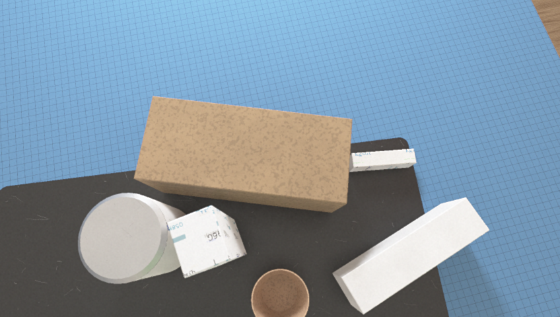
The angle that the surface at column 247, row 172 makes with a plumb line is 90 deg.
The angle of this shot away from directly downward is 14 deg.
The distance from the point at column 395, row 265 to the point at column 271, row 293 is 5.3 inches.
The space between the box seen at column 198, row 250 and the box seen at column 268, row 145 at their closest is 0.8 inches.
